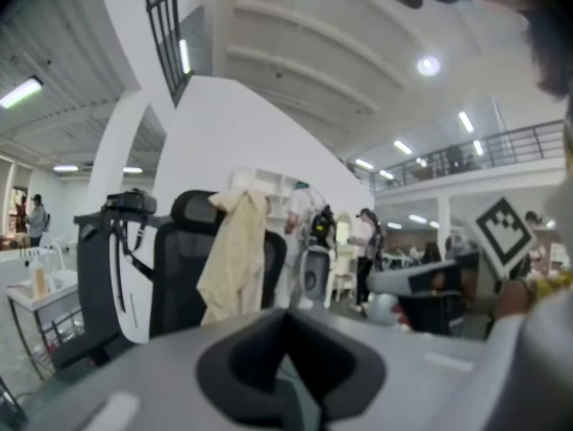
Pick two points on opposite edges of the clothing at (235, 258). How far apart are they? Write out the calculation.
Physical size: about 17.3 cm
Opposite edges: (209, 256), (264, 261)
Size in the image = sqrt((264 - 209)^2 + (261 - 256)^2) = 55 px
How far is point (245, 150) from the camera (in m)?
2.232
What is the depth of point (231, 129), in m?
2.164
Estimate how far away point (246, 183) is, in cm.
209.8
